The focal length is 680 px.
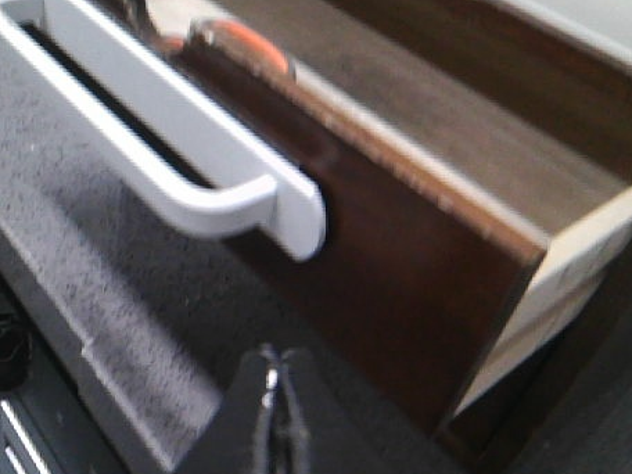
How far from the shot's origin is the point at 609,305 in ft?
0.843

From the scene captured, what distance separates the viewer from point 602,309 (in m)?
0.259

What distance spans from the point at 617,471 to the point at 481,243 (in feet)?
0.834

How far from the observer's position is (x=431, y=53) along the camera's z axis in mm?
401

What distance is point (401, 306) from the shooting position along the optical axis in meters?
0.198

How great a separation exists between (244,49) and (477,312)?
110mm

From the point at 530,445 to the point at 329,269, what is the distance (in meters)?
0.161

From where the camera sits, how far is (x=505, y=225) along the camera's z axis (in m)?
0.171

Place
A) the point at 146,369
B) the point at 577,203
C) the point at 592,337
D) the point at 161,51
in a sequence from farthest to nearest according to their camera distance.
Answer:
the point at 146,369 > the point at 577,203 > the point at 592,337 > the point at 161,51

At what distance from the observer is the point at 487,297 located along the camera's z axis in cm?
17.6

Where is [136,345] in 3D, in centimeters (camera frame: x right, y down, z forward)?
(-9.5, 5.7, 35.6)

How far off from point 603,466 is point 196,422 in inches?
8.29

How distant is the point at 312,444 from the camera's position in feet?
0.273

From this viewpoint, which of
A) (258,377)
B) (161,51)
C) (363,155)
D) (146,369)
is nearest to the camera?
(258,377)

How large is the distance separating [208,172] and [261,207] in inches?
1.40

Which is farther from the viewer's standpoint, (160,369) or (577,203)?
(160,369)

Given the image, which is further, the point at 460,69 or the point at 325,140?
the point at 460,69

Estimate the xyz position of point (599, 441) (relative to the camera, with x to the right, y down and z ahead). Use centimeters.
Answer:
(15.1, 10.9, 37.7)

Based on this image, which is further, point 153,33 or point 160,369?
point 160,369

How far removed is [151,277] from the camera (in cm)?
39.2

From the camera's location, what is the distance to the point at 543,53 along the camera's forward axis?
0.814 ft

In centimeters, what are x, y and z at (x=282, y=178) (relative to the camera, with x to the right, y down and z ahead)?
(-1.0, -1.8, 20.5)
